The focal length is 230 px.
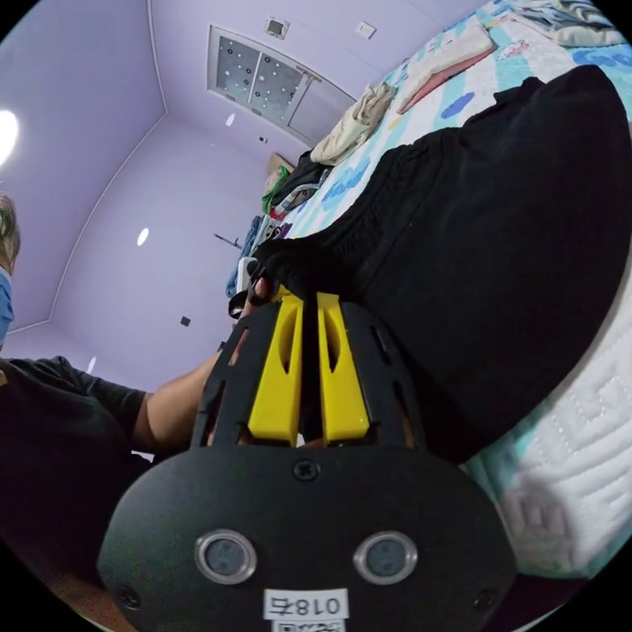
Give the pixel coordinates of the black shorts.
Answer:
(485, 226)

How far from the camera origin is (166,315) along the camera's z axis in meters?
2.680

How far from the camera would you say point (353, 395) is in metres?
0.072

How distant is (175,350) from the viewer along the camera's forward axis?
2.809 metres

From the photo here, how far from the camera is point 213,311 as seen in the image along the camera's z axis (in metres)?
2.898

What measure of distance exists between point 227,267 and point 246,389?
307.2 cm

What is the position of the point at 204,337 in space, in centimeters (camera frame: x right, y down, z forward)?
(-153.1, 31.6, 292.1)

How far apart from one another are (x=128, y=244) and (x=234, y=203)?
1.566 m

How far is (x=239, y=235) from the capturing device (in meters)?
2.805

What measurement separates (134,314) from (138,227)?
1183mm

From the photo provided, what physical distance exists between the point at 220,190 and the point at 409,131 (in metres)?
2.980

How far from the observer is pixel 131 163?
80.33 inches

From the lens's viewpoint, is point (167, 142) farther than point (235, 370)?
Yes

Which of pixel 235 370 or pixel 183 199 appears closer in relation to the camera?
pixel 235 370

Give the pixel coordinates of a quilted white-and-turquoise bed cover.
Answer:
(605, 402)

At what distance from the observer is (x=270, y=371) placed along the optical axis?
78mm

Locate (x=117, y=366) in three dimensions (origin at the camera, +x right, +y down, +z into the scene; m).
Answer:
(-2.878, 0.799, 2.523)

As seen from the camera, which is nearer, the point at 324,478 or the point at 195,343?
the point at 324,478

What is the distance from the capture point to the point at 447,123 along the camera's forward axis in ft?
0.771
